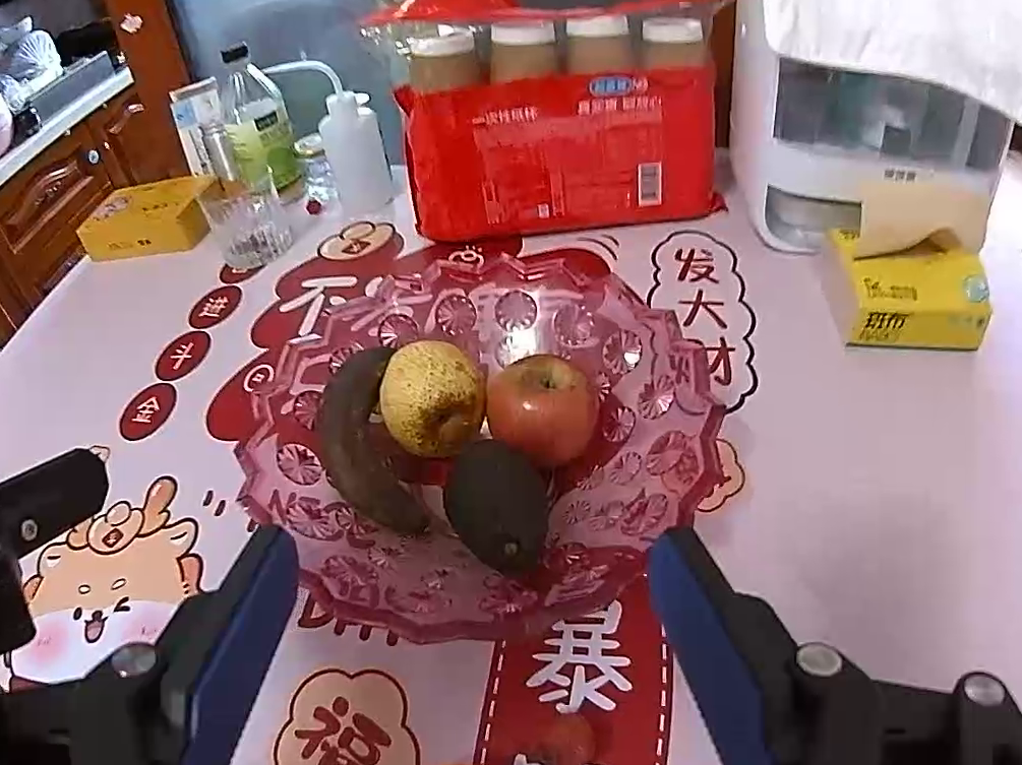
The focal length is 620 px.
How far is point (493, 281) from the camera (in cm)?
43.6
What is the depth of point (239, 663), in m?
0.080
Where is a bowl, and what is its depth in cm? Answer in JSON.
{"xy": [650, 466], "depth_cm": 33.5}
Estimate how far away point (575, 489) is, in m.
0.370
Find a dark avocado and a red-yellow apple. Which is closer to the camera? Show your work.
Dark avocado: pixel (497, 498), depth ~ 31.5 cm
Red-yellow apple: pixel (542, 401), depth ~ 35.1 cm
Depths: 31.5 < 35.1
Closer: dark avocado
